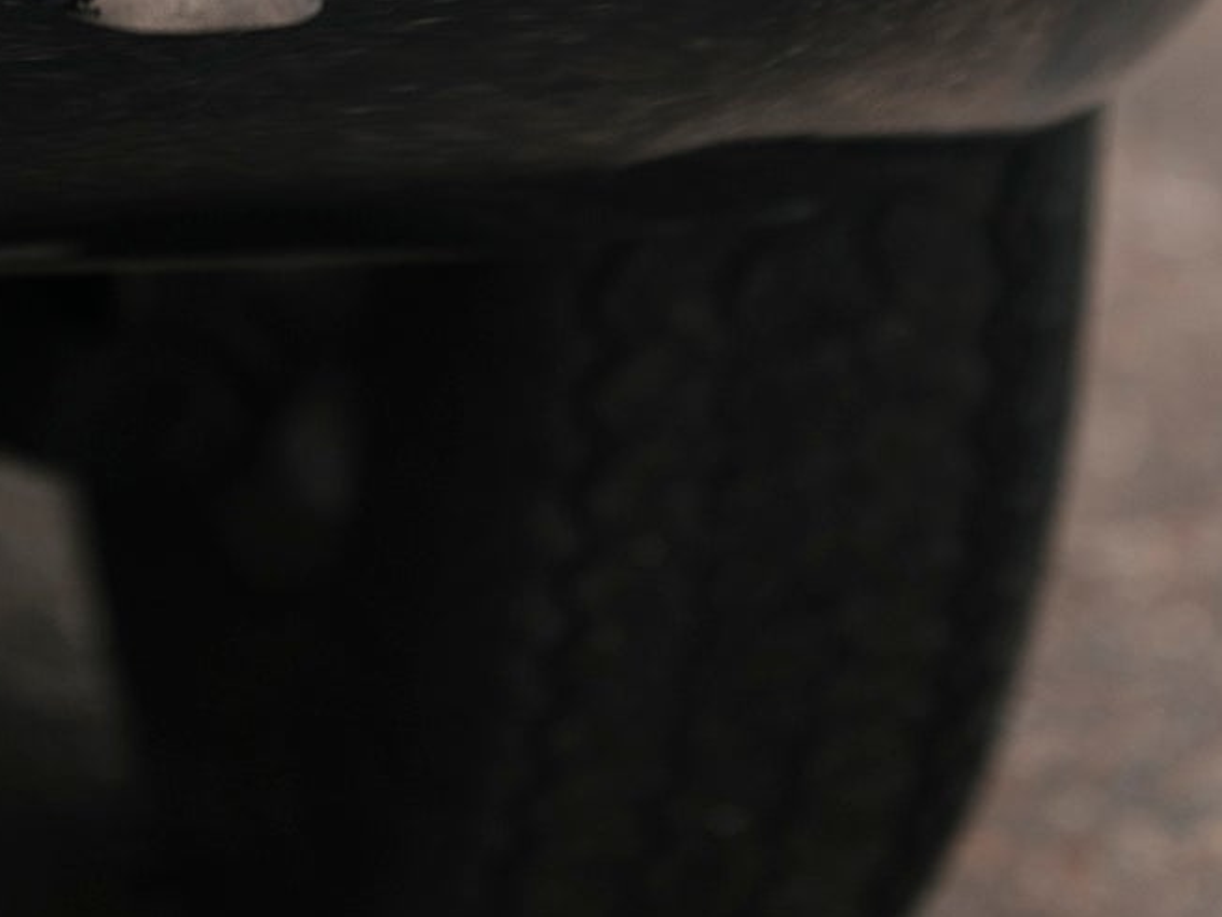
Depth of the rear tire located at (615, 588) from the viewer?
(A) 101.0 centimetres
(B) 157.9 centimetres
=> B
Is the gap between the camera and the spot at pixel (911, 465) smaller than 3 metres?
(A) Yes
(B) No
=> A
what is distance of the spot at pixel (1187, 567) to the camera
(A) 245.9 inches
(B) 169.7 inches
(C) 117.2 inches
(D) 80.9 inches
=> D
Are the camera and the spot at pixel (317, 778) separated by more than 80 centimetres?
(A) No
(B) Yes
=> B
